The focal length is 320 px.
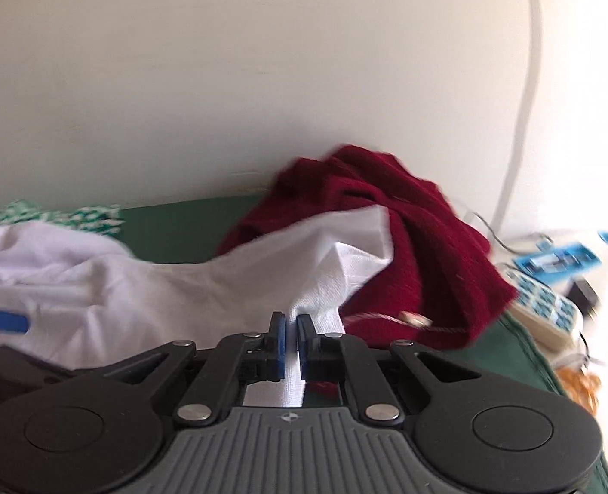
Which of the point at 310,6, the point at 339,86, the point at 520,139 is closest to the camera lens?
the point at 310,6

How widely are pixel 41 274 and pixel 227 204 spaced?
0.27 meters

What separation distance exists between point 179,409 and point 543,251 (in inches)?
27.75

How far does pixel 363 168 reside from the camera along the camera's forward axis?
0.34 m

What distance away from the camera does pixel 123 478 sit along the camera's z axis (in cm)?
3.5

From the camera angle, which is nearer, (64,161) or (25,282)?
(25,282)

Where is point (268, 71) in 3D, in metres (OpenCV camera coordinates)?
(-0.044, -0.230, 0.375)

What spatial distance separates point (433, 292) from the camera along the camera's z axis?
24.1cm

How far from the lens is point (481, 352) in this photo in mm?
231

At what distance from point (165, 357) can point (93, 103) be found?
43.6cm

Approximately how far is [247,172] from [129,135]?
0.18 metres

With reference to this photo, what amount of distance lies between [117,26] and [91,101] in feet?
0.37

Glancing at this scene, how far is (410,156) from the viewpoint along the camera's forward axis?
1.544ft

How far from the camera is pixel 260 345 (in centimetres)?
10.0

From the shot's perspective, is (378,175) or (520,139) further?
(520,139)

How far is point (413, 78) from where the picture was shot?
404mm

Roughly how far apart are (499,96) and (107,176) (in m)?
0.65

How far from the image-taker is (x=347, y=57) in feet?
1.24

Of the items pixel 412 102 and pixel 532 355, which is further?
pixel 412 102

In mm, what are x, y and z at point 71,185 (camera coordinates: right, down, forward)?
(-363, -96, 401)

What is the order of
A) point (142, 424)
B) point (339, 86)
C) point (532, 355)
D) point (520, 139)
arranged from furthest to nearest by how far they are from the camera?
point (520, 139)
point (339, 86)
point (532, 355)
point (142, 424)

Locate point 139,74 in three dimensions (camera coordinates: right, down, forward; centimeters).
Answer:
(-21.7, -23.1, 34.2)

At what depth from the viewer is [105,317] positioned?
0.21 metres
